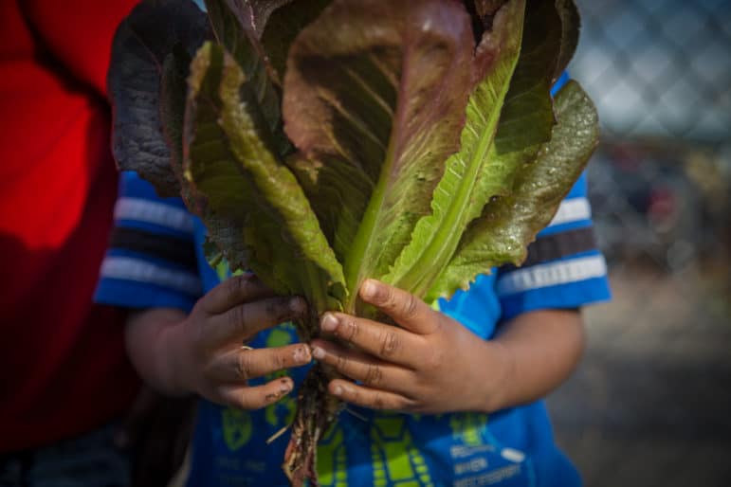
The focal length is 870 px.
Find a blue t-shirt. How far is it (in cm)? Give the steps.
Pixel: (361, 431)
Edges: (96, 298), (543, 405)
Apparent span = √((543 − 96)² + (405 − 298)²) = 460 px
Physical span ≈ 37.8 cm
Distance = focal length × physical span ÷ apparent span = 870 × 37.8 ÷ 460 = 71.5 cm
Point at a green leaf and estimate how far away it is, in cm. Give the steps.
Pixel: (252, 185)
Edges: (192, 63), (315, 321)
Apparent span = √((315 − 192)² + (321 − 63)²) = 286 px
Physical span ≈ 16.3 cm
Distance = focal length × physical span ÷ apparent span = 870 × 16.3 ÷ 286 = 49.6 cm
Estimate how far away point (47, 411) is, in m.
0.814
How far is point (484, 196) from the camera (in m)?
0.579
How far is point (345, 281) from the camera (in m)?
0.538
